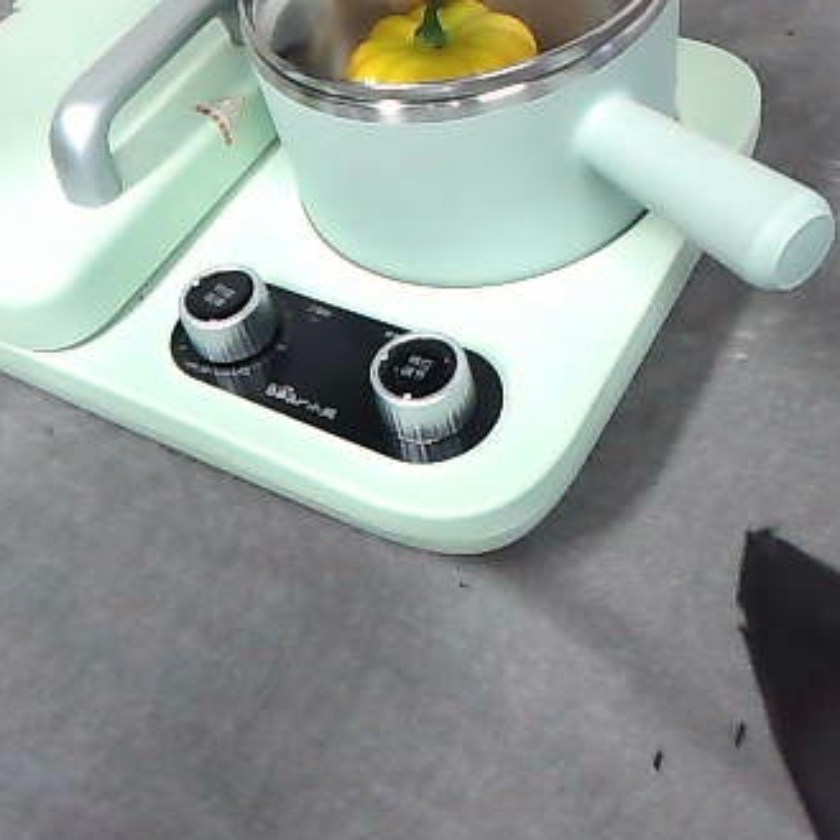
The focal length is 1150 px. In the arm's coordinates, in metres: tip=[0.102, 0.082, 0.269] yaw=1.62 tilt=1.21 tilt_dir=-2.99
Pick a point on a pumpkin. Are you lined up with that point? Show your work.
Pumpkin: at (437, 39)
Going straight down, the gripper lands: below the picture
Error right in the picture ~ 0.004 m
Error up in the picture ~ 0.319 m
Picture right, in the arm's axes = (cos(yaw), sin(yaw)) = (cos(1.62), sin(1.62)) = (-0.049, 0.999)
Picture up, in the arm's axes = (-sin(yaw), cos(yaw)) = (-0.999, -0.049)
Move = error right * picture right + error up * picture up = 0.004 * (-0.049, 0.999) + 0.319 * (-0.999, -0.049) = (-0.319, -0.012) m
Goal = tip + move = (0.102, 0.082) + (-0.319, -0.012) = (-0.217, 0.070) m
Distance to move = sqrt((-0.319)**2 + (-0.012)**2) = 0.319 m
Lined up (within 0.02 m)? 0.319 >= 0.02, so no
